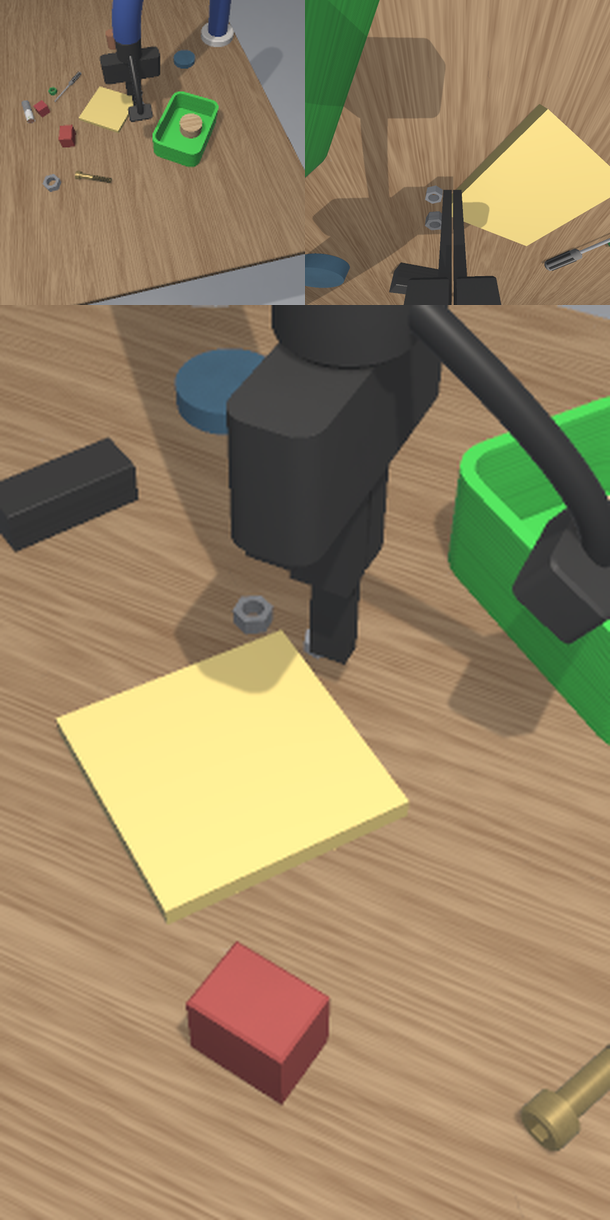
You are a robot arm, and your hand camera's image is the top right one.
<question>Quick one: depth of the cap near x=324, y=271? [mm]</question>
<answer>around 172 mm</answer>
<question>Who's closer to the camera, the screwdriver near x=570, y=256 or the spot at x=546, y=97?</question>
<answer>the spot at x=546, y=97</answer>
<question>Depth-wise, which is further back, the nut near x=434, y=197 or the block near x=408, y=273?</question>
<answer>the block</answer>
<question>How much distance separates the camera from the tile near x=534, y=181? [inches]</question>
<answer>around 4.7 in</answer>
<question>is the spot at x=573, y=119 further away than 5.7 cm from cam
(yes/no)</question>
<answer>yes</answer>
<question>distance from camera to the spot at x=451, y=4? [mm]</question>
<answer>around 70 mm</answer>
